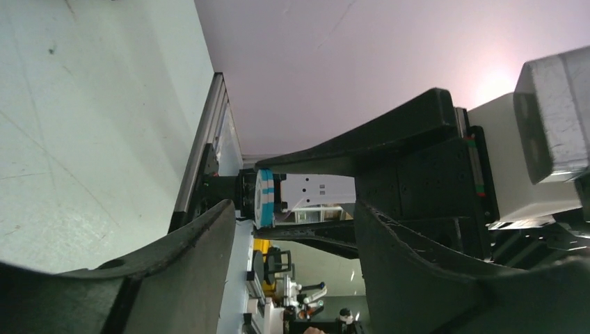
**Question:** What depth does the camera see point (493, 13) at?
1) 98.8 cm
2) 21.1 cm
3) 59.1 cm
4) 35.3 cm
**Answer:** 3)

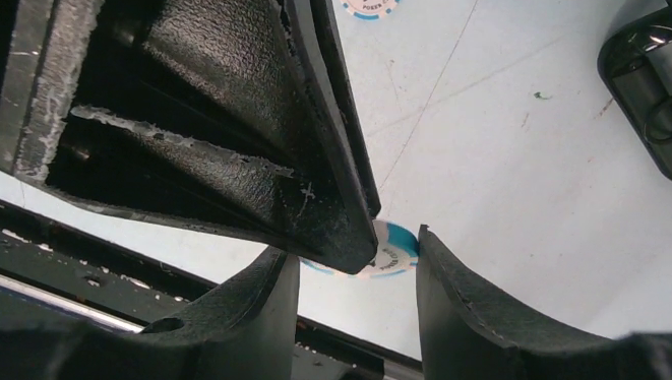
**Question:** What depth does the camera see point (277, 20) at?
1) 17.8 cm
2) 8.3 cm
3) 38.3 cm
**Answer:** 2)

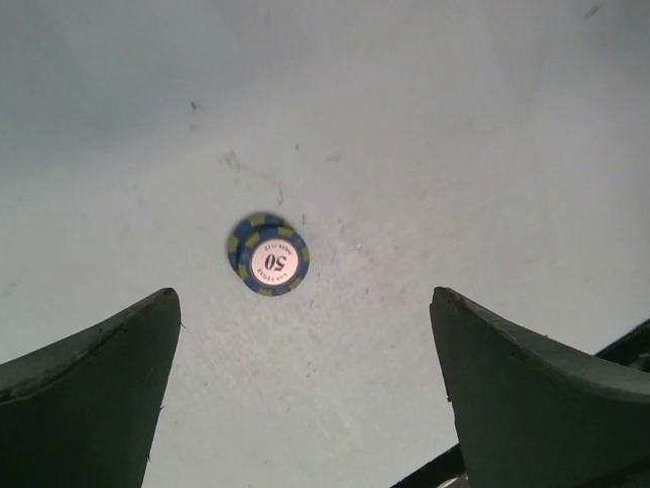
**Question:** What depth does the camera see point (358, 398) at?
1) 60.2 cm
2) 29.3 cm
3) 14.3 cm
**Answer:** 2)

